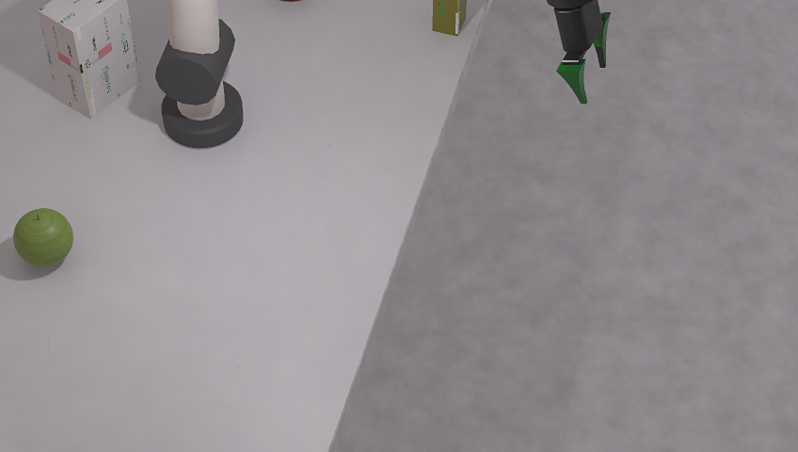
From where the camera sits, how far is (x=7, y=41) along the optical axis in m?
2.324

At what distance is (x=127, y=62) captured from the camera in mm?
2222

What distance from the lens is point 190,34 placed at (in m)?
2.047

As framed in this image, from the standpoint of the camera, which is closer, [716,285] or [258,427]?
[258,427]

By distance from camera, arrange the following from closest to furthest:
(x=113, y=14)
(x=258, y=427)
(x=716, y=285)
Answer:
(x=258, y=427) < (x=113, y=14) < (x=716, y=285)

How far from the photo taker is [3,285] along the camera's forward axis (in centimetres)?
202.0

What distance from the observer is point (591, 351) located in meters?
2.959

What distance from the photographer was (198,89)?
2.103 m

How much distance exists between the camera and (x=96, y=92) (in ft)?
7.211

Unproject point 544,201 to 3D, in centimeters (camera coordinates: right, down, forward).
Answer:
(29.8, -4.9, 320.8)

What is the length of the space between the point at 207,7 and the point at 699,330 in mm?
1361

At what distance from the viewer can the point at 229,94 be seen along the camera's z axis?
2203mm

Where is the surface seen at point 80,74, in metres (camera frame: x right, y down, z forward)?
(-0.439, -0.208, 2.155)

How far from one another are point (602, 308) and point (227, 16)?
1.047 metres

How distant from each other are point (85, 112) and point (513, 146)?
129.3 centimetres

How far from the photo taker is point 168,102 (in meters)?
2.192

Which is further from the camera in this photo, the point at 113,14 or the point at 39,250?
the point at 113,14

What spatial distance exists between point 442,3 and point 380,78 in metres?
0.146

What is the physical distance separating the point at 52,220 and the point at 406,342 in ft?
3.596

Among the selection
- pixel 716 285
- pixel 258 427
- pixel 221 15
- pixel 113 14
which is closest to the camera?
pixel 258 427

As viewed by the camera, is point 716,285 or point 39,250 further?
point 716,285

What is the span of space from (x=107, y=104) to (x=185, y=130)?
0.149m

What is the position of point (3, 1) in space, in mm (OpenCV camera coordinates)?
(-603, -342, 2384)
